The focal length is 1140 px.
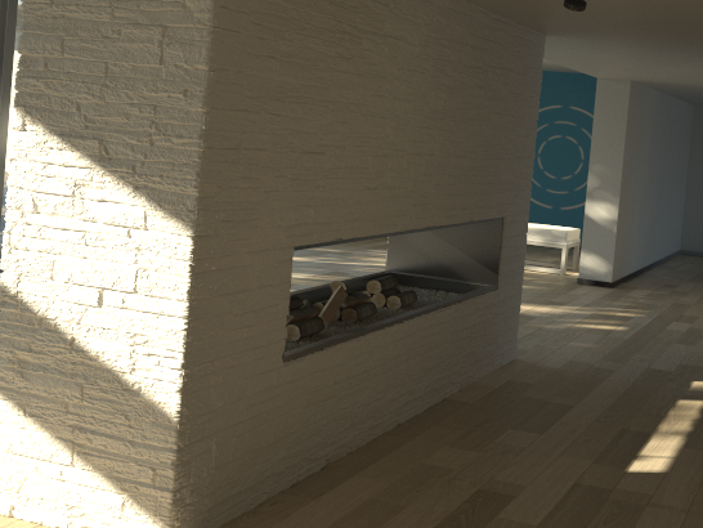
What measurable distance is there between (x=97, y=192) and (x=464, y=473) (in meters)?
1.89

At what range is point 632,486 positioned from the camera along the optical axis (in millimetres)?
4538

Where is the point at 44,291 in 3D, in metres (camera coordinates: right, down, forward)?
(-0.95, 0.08, 3.64)

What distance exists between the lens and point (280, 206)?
3869 mm

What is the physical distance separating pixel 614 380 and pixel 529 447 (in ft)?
5.54

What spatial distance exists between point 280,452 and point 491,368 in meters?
2.54

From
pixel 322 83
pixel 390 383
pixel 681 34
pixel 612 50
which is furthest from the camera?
pixel 612 50

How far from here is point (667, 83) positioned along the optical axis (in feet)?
33.7

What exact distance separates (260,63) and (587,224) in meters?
7.49

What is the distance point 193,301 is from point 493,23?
2.89 m

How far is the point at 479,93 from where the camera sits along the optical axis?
566cm

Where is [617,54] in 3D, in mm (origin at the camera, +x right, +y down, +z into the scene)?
(1811, -1422, 7600)

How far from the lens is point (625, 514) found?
419cm

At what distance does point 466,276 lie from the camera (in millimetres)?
6459

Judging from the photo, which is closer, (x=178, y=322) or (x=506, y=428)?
(x=178, y=322)

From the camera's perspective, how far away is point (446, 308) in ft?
18.4

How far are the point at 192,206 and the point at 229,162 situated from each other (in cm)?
21

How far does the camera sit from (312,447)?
4355 mm

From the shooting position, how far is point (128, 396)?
3.54 metres

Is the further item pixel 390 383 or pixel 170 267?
pixel 390 383

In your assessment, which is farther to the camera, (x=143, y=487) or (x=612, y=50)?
(x=612, y=50)

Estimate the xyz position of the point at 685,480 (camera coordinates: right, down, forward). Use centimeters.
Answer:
(136, 88, 466)

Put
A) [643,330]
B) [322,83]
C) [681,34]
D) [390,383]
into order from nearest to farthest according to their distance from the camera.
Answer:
[322,83]
[390,383]
[681,34]
[643,330]
